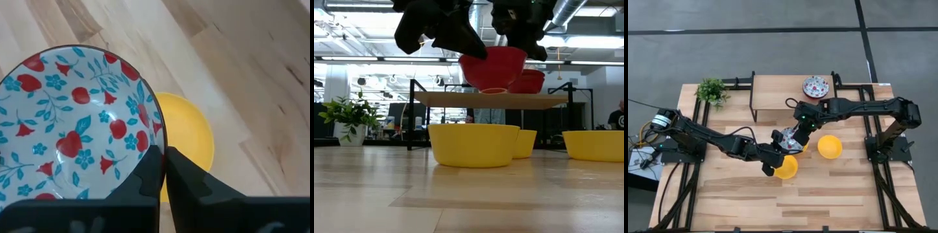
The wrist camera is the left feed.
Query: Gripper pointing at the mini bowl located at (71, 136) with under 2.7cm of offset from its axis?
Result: No
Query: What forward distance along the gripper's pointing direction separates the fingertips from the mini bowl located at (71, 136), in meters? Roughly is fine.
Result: The mini bowl located at (71, 136) is 0.03m ahead.
